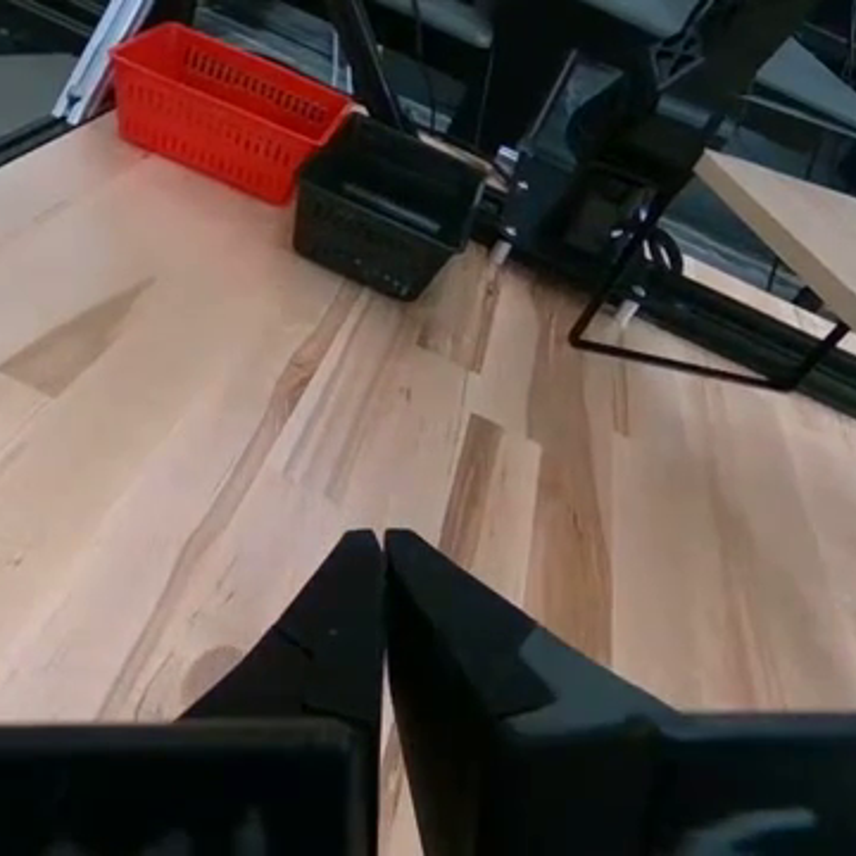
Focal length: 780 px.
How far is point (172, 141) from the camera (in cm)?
53.3
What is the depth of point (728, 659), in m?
0.361
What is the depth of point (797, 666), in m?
0.374
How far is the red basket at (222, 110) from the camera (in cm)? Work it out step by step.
Physical span ≈ 14.4 cm
Opposite edges: (115, 64), (314, 151)
Span in pixels = √((314 − 115)² + (151 − 64)²) = 217 px
Depth = focal length × physical span / span in pixels = 780 × 14.4 / 217 = 51.8 cm
